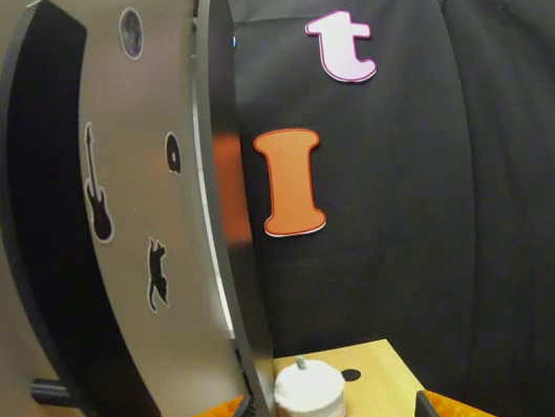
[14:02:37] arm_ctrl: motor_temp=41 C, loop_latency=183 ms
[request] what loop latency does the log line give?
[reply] the loop latency is 183 ms.
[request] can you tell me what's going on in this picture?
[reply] a wide view of a metallic panel with dark stickers beside a black cloth backdrop with two colourful letters on it, plus a round white object on a light wooden surface below.
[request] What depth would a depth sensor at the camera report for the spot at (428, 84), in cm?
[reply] 94.1 centimeters
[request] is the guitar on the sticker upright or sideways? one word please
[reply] upright
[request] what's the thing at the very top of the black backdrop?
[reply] a letter t
